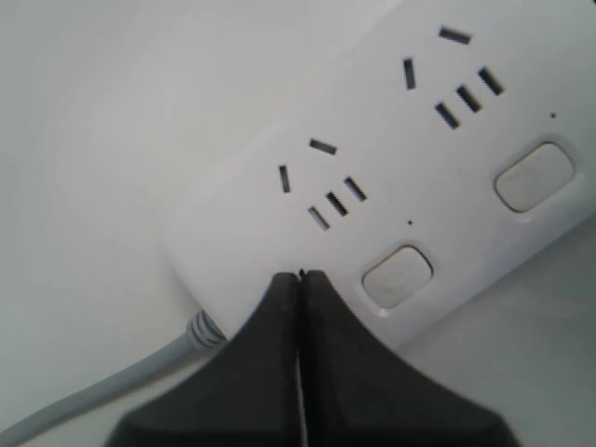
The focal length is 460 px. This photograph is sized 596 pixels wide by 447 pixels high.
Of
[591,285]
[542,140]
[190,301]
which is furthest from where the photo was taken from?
[190,301]

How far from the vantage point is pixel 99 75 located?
15.2 centimetres

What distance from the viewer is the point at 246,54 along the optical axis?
14.3 cm

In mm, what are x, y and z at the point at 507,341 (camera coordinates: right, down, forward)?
(64, 42, 140)

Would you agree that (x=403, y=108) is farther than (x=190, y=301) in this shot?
No

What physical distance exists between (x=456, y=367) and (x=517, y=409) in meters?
0.022

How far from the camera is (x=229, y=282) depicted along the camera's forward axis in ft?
0.401

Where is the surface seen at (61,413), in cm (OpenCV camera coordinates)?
(-8.5, 7.7, 16.8)

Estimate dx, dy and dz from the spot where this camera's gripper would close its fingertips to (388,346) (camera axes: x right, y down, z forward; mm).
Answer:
(22, 6, 0)

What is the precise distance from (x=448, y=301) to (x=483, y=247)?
0.016m

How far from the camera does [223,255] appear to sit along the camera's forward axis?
0.122 m

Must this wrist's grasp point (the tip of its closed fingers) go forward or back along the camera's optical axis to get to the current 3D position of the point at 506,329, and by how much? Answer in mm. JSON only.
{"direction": "forward", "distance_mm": 20}

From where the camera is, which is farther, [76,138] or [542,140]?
[76,138]

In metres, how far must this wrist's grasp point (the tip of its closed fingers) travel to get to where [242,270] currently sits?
0.021

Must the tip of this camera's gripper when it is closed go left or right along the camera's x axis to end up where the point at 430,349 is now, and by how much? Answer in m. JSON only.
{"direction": "right", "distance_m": 0.040}

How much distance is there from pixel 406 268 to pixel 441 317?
0.016 meters

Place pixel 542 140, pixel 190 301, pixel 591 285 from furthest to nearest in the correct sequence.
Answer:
pixel 190 301
pixel 591 285
pixel 542 140

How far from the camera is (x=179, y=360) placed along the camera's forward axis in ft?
0.506

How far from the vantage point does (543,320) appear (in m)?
0.137

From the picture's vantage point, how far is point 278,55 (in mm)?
141

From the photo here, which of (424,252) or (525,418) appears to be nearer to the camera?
(424,252)

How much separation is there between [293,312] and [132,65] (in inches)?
3.99

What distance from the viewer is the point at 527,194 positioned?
0.110 metres

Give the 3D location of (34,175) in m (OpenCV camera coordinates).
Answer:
(-0.090, -0.009, 0.159)

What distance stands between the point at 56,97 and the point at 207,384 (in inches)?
5.00

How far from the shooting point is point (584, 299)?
0.135 metres

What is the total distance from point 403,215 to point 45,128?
123 millimetres
